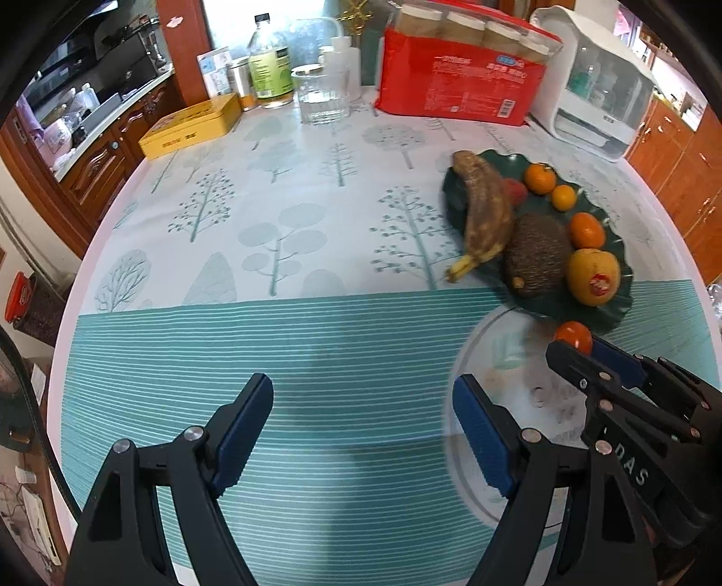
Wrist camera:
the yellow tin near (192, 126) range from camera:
324 millimeters.
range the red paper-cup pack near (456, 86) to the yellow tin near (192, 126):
423 millimeters.
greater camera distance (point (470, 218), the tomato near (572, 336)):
Point (470, 218).
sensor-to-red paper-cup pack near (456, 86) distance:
302 millimeters.
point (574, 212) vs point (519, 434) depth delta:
182 millimeters.
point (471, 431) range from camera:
92 millimeters.
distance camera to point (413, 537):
132 millimeters.
